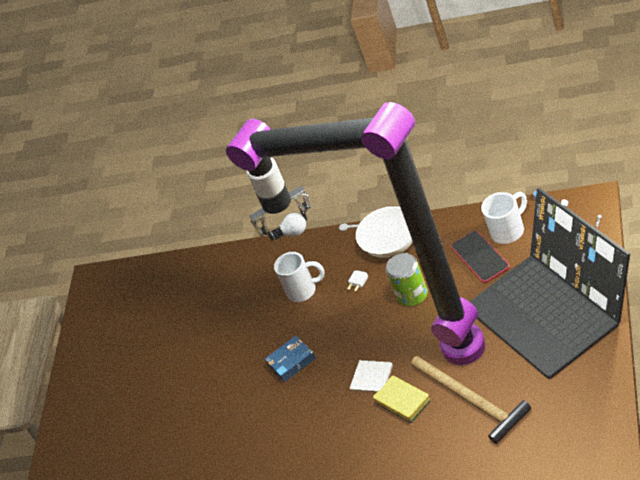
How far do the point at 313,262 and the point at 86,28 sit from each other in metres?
2.484

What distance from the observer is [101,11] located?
6059 mm

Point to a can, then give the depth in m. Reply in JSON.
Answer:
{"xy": [406, 279], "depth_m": 3.695}

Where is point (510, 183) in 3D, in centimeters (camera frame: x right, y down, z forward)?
(56.8, -16.8, 484.9)

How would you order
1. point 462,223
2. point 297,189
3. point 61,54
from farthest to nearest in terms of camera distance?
point 61,54, point 462,223, point 297,189

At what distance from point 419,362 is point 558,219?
1.453ft

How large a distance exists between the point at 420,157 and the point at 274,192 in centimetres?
158.5

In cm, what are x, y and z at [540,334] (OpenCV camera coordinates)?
(48.6, 20.8, 358.6)

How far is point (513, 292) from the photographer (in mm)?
3688

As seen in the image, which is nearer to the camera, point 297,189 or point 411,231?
point 411,231

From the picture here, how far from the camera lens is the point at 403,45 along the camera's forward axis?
5422mm

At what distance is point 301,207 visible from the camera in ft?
11.831

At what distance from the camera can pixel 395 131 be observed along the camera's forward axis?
311.5 centimetres

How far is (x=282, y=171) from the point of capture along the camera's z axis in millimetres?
5175

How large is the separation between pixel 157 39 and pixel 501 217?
2.413 m

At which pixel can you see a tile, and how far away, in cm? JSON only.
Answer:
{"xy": [371, 376], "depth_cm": 364.8}

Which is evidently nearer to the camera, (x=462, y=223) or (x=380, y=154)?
(x=380, y=154)

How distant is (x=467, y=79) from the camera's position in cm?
521.6

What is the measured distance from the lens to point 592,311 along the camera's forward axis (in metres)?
3.586
